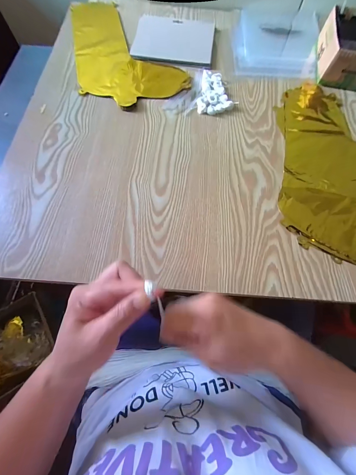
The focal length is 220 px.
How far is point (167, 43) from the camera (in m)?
0.545
